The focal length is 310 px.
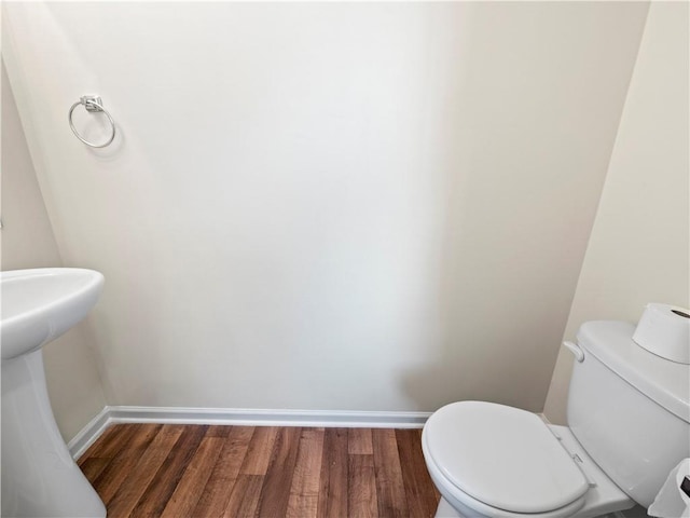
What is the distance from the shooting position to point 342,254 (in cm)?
124

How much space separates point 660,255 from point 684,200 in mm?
166

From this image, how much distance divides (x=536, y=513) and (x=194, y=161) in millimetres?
1462

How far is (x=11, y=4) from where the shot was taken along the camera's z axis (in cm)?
102

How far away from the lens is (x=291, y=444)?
1.40 metres

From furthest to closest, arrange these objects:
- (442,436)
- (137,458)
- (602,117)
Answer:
(137,458) > (602,117) > (442,436)

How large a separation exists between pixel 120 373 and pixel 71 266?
0.54 meters

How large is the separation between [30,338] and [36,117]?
0.85m

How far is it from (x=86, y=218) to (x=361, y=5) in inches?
50.1

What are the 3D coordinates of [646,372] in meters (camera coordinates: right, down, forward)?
(0.73, 0.28, 0.75)

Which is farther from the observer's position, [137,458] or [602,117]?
[137,458]

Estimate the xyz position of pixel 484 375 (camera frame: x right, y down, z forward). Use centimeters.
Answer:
(64, 53, 141)

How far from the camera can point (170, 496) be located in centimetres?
118

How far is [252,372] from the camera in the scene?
1417 mm

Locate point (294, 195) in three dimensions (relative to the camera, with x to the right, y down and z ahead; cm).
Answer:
(-19, -24, 117)

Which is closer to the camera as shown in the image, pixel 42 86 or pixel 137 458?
pixel 42 86

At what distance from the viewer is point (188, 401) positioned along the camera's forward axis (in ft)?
4.84

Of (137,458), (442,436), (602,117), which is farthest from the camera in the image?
(137,458)

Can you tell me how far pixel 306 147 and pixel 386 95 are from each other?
0.33 meters

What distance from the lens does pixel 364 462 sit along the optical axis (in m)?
1.32

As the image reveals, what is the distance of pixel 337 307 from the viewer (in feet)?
4.29

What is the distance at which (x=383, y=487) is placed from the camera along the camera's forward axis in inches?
48.0

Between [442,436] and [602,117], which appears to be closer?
[442,436]
